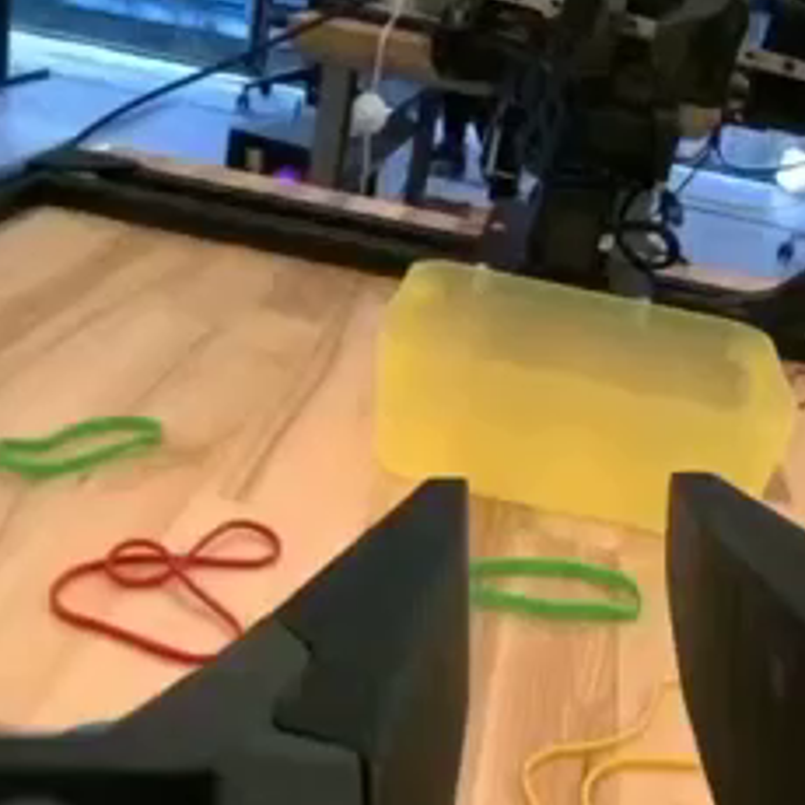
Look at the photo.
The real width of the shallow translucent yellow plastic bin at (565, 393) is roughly 178mm.
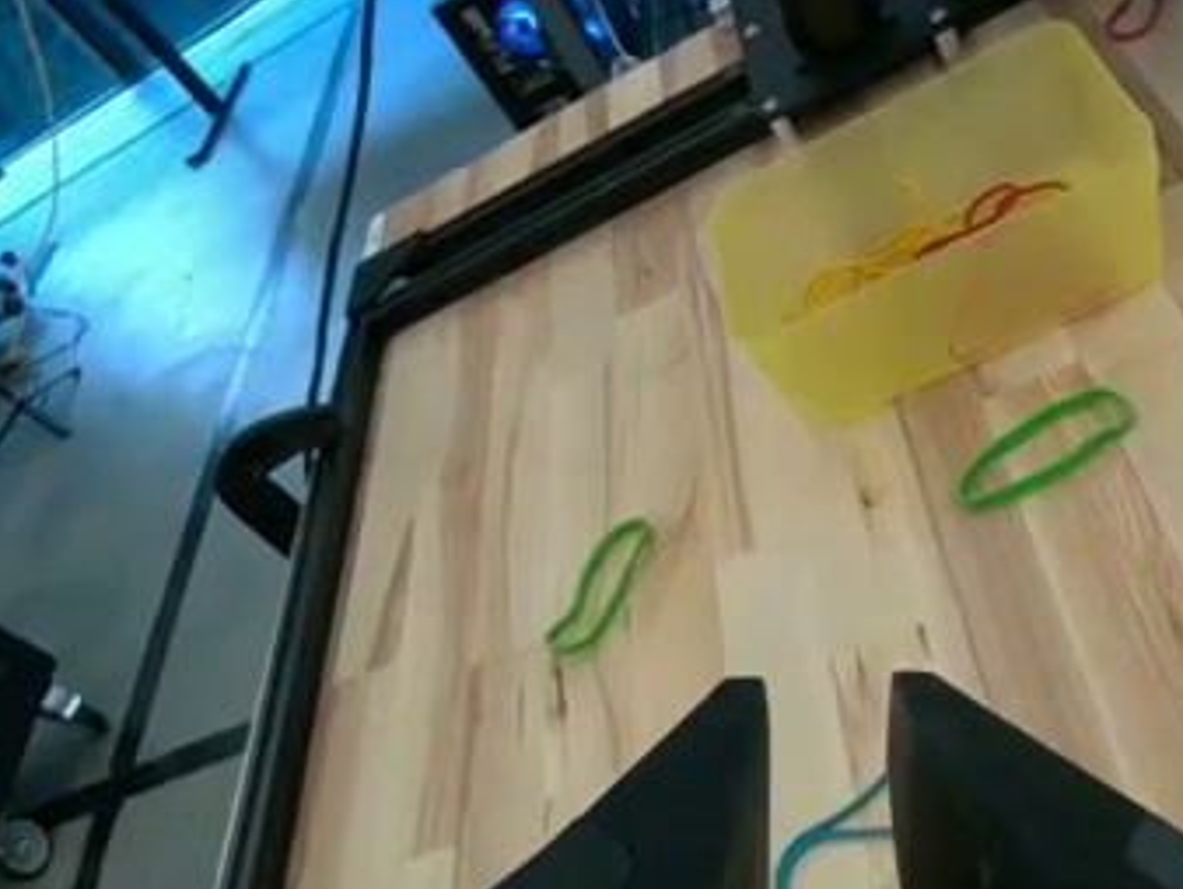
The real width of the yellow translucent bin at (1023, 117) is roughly 192mm.
